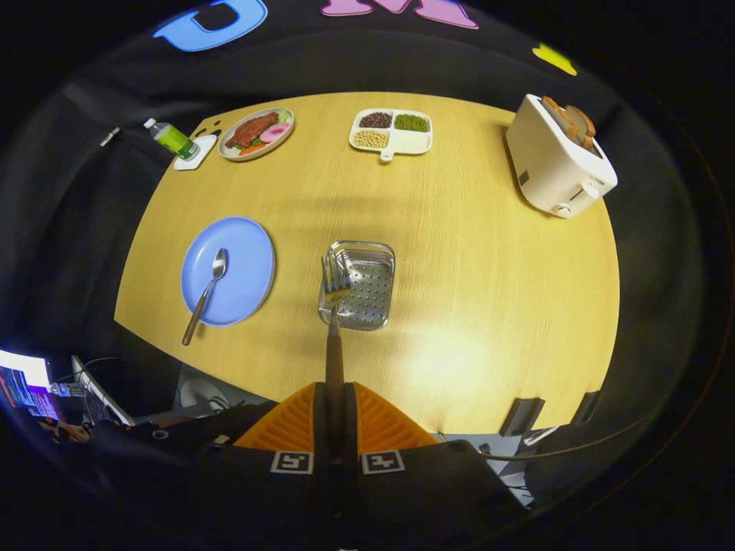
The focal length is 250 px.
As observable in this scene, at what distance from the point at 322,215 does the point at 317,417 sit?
36.0cm

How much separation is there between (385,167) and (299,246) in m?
0.219

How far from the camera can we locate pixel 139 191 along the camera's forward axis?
2.134 ft

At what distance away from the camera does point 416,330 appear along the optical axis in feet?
1.104

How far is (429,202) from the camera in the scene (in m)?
0.378

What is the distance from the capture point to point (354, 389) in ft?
0.408

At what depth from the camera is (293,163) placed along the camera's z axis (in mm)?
435

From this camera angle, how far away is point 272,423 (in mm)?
85

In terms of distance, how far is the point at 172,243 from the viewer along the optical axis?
0.435 m

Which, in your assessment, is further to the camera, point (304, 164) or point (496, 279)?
point (304, 164)

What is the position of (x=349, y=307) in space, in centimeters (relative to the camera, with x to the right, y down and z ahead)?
(-2.3, 4.8, 32.6)

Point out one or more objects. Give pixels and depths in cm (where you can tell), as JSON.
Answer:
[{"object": "blue plate", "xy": [243, 252], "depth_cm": 38.8}, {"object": "white divided tray", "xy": [391, 132], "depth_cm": 40.9}, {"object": "round wooden desk", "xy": [454, 252], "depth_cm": 35.6}, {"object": "spoon", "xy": [209, 291], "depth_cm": 38.1}, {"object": "wire cutlery holder", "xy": [362, 285]}, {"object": "green bottle", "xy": [172, 139], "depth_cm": 39.3}]

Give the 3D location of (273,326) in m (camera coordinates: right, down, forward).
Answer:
(-0.144, 0.090, 0.361)

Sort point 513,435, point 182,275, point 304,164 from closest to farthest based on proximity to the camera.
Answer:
point 513,435, point 182,275, point 304,164

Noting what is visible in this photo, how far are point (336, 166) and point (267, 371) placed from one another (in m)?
0.424

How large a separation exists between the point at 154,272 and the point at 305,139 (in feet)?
1.596

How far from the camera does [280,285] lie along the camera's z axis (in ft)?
1.230

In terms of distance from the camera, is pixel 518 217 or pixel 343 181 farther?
pixel 343 181
